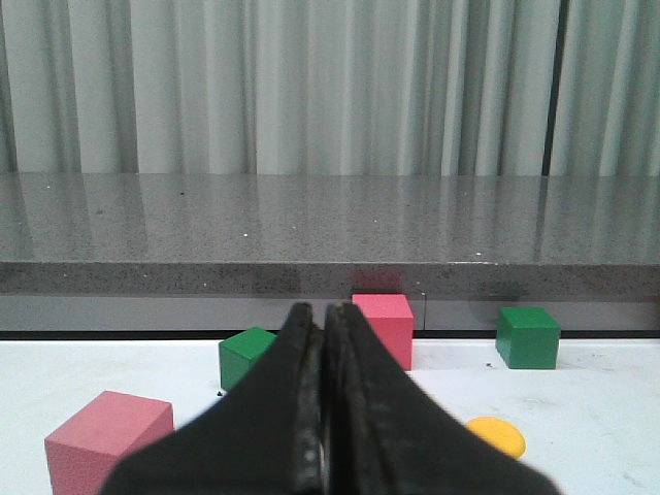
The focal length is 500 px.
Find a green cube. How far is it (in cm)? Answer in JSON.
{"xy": [528, 332], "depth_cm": 51.9}
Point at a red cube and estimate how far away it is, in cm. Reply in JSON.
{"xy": [116, 425], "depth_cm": 34.3}
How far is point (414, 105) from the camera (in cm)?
115.6
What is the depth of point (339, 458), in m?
0.085
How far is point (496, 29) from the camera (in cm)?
112.2
